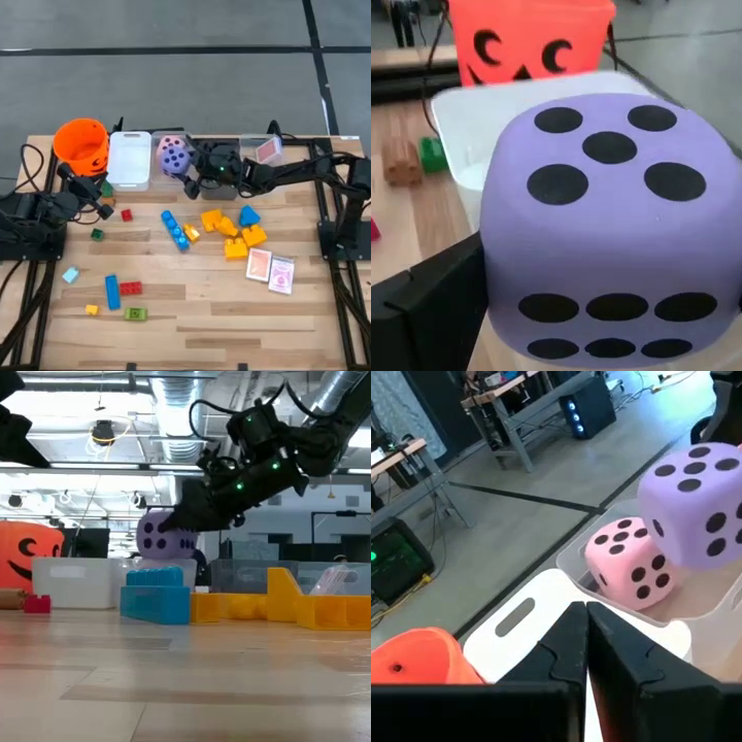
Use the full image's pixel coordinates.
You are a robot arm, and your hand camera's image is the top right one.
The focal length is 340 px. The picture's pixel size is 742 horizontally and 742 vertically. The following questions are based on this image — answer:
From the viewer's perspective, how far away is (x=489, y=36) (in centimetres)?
31.2

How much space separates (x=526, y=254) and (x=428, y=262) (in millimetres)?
23

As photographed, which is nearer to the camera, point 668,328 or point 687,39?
point 668,328

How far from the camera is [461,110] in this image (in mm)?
292

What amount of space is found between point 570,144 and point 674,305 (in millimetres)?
52

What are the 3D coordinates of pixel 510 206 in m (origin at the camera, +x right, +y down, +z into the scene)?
(-0.011, 0.005, 0.085)

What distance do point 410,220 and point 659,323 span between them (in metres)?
0.260

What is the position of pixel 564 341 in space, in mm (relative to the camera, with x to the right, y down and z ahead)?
(2, 45, 97)

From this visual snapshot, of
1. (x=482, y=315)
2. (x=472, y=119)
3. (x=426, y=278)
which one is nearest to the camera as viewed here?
(x=426, y=278)

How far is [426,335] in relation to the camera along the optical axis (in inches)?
2.70

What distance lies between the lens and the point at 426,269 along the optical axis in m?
0.078

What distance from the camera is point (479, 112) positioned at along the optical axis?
0.302 metres

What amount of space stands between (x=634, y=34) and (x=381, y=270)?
11.841ft

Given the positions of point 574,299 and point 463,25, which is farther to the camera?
point 463,25

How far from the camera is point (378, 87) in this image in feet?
1.431

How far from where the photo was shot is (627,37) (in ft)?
10.817

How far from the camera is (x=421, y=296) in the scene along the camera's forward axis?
0.067m

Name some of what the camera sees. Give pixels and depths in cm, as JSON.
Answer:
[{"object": "purple die", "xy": [611, 222], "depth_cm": 8.0}]
